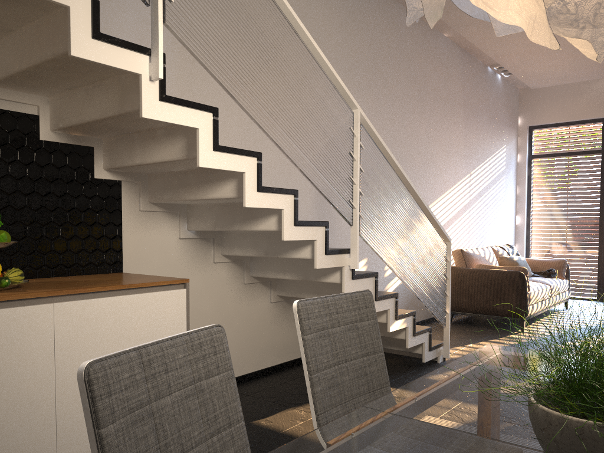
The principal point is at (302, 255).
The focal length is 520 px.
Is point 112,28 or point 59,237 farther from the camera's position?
point 112,28

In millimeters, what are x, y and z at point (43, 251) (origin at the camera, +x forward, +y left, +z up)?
(2679, 1327, 19)

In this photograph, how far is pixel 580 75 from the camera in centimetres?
772

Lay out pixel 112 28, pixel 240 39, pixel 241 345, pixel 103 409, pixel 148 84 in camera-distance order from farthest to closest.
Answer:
pixel 241 345 > pixel 112 28 > pixel 240 39 > pixel 148 84 > pixel 103 409

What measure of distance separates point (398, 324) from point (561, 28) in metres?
2.97

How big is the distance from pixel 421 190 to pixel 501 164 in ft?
9.49

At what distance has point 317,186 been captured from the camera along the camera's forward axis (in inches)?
116

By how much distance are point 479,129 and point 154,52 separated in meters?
6.33

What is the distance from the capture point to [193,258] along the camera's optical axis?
3.47 meters

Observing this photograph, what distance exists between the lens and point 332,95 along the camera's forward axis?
303 cm

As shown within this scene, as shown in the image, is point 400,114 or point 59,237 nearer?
point 59,237

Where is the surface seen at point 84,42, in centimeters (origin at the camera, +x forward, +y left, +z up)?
(190, 79, 78)

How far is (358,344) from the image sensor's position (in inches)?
72.5

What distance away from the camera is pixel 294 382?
3.90 m

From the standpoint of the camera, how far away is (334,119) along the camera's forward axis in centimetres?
305

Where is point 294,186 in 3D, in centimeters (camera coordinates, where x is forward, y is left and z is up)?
(428, 6, 56)

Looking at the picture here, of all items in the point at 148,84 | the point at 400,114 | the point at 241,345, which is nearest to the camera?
the point at 148,84

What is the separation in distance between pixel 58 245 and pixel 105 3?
1380 mm

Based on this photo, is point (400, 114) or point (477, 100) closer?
point (400, 114)

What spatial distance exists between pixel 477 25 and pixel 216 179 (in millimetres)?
4442

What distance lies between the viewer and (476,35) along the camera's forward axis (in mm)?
6117

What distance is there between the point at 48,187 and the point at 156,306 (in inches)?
34.0

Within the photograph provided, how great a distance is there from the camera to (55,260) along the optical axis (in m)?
2.73
